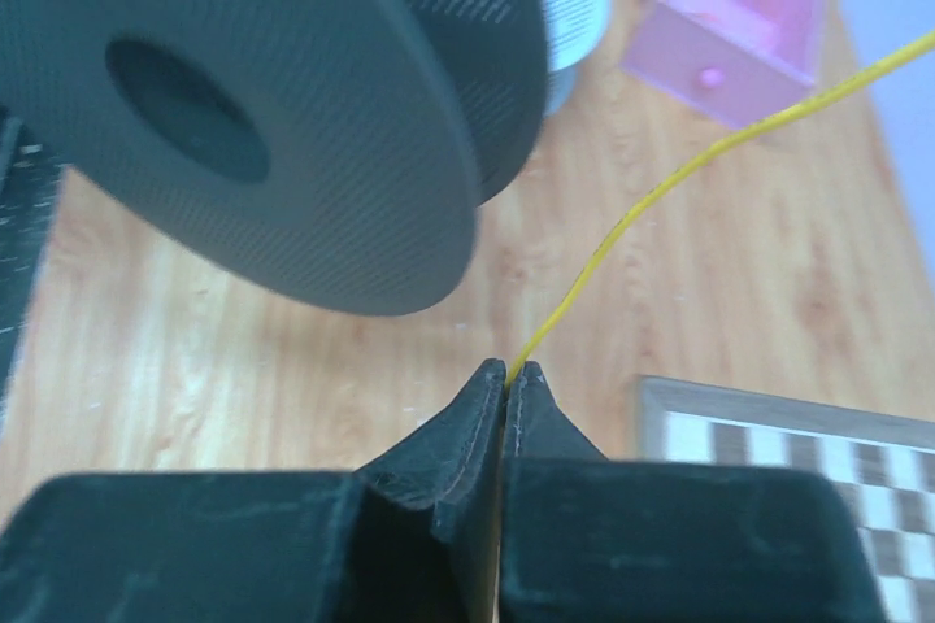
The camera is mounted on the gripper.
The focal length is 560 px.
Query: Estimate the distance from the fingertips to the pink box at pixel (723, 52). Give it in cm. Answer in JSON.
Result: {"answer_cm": 41.8}
